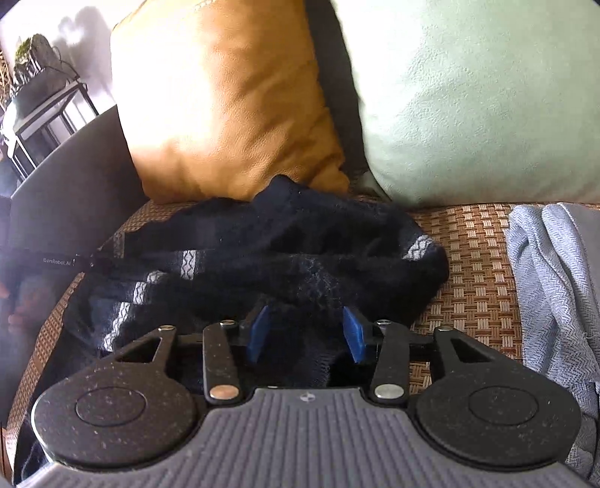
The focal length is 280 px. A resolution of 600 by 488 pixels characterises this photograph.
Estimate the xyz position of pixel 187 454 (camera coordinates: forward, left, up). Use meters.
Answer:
(0.037, 0.022, -0.037)

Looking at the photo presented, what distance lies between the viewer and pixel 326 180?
30.2cm

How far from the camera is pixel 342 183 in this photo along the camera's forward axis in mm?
304

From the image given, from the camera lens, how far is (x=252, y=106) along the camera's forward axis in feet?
0.84

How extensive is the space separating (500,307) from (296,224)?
0.17 meters

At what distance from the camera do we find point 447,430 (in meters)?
0.04

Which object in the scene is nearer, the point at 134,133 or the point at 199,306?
the point at 199,306

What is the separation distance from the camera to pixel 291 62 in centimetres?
23.4

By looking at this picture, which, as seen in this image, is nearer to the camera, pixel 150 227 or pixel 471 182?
pixel 471 182

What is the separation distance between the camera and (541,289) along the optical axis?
0.14 meters

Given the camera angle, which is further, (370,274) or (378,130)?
(378,130)

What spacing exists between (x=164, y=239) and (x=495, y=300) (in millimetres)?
345

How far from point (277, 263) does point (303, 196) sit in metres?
0.08

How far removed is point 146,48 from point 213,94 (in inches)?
6.10

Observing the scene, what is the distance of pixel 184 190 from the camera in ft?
1.30

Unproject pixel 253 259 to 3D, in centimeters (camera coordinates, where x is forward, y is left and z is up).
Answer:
(21.3, 4.3, -0.7)

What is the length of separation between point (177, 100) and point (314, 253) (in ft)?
0.83

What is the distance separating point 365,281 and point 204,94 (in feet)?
0.85

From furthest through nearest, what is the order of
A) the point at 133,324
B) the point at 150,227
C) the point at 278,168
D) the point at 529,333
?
the point at 150,227, the point at 278,168, the point at 133,324, the point at 529,333

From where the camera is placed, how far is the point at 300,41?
224 mm

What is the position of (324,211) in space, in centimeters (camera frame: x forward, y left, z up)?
(23.6, -1.4, 3.3)

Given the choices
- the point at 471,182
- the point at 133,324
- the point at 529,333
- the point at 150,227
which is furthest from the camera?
the point at 150,227

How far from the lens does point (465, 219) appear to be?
22.5 centimetres
